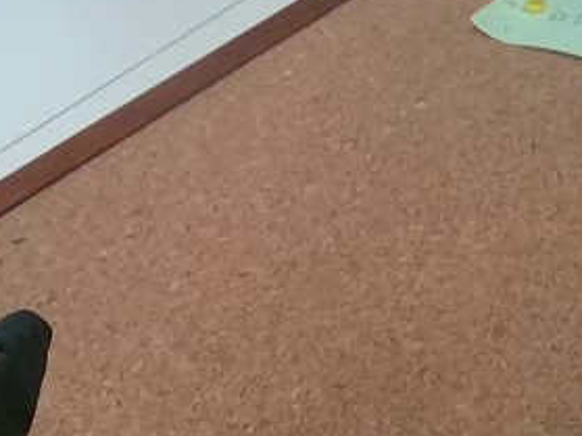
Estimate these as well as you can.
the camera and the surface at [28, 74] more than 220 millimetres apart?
yep
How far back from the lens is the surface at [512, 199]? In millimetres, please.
about 241 millimetres
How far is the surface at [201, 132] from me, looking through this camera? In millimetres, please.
about 300 millimetres
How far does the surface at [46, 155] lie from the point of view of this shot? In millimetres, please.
about 304 millimetres
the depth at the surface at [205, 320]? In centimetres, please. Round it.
about 23 centimetres
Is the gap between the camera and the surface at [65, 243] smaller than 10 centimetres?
nope
